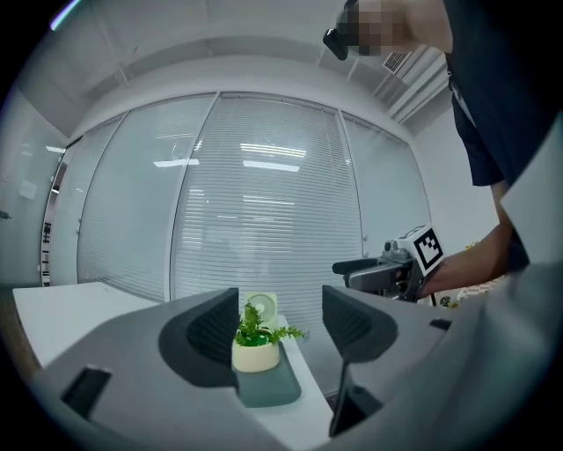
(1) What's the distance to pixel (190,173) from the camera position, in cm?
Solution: 61.6 centimeters
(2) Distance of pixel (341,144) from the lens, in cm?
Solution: 80.8 centimeters
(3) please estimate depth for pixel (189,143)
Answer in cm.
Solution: 63.4 centimeters
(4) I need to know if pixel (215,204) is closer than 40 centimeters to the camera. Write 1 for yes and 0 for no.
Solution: 0
